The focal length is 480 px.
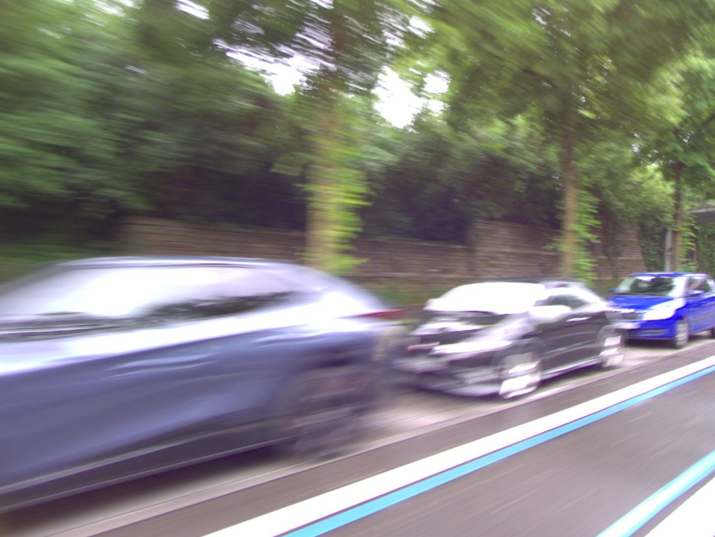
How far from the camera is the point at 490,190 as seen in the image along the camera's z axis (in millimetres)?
16379

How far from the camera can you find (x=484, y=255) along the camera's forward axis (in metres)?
18.7

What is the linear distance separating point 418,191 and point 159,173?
29.2 ft

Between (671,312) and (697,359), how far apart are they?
1.41 m

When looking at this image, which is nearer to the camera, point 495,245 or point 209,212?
point 209,212

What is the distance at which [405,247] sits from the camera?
16.2 meters

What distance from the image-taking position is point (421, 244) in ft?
54.8

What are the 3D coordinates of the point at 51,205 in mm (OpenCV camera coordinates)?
(-6949, -1385, 11249)

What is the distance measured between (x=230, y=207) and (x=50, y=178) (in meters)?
3.86

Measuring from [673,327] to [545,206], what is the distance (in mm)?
13844

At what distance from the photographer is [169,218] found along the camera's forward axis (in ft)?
41.3

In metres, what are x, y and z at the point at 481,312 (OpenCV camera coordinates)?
(1.55, 0.53, 5.88)

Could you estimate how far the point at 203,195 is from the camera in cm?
1205

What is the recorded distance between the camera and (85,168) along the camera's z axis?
1009 cm

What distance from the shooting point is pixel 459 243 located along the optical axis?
17.9 metres

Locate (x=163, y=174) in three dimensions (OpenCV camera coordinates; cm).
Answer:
(-496, -231, 1252)

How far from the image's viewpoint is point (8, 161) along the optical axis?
1120 cm

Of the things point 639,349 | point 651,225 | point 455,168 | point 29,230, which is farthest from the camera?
point 651,225

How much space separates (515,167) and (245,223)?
29.4 ft

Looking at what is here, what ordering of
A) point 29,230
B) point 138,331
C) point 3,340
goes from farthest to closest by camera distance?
point 29,230, point 138,331, point 3,340

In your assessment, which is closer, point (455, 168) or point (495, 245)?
point (455, 168)

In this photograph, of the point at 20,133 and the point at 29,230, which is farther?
the point at 29,230

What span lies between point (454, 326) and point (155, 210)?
9.54m
